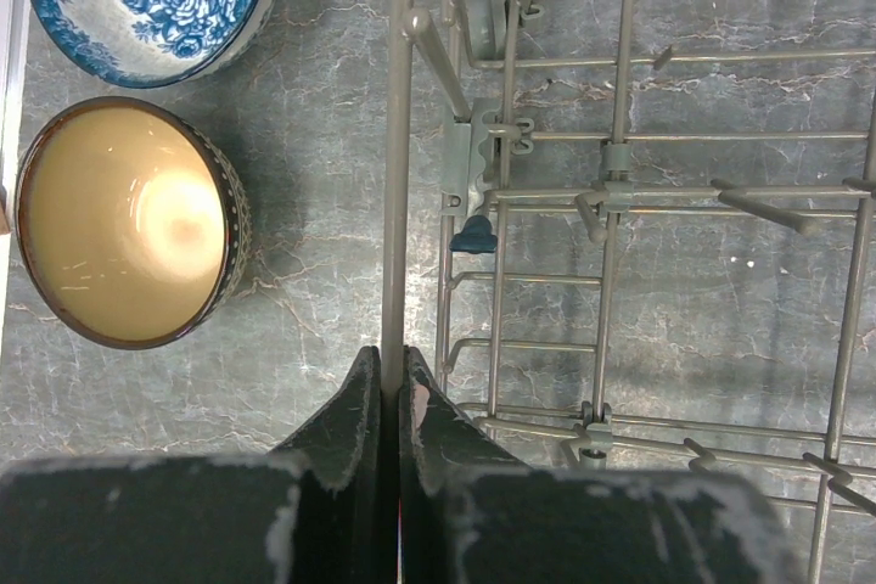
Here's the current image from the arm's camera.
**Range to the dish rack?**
10.0 inches

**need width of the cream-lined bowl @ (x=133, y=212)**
4.4 inches

